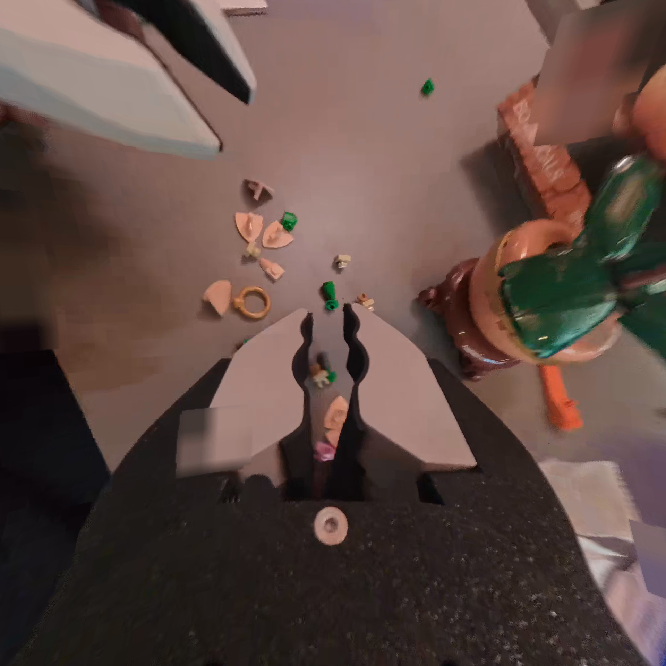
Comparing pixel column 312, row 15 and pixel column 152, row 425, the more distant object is pixel column 312, row 15.
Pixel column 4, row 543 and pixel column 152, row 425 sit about 22.2 cm from each other.
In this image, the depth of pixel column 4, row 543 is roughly 17.6 cm.
